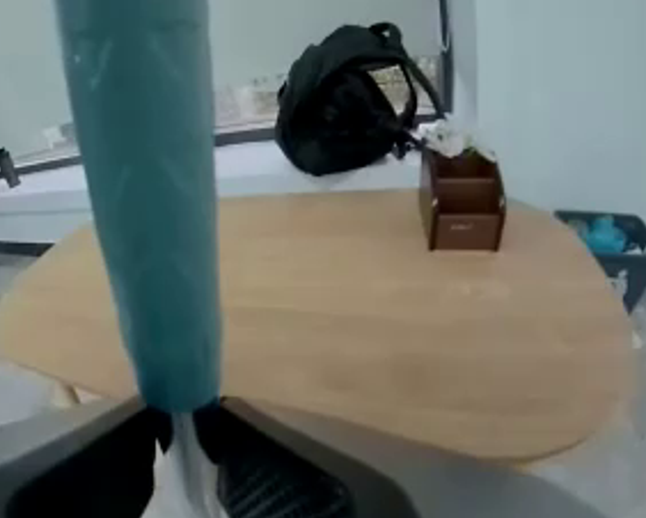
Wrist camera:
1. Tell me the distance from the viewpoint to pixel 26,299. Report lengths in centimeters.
~46.7 centimeters.
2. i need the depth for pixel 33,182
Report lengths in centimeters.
~125.4 centimeters.
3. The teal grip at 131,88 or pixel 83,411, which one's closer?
The teal grip at 131,88.
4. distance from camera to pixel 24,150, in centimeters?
~122.8 centimeters.
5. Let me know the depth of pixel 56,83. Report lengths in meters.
~1.025 meters.
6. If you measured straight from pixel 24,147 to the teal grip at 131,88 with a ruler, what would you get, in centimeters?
~190.2 centimeters.
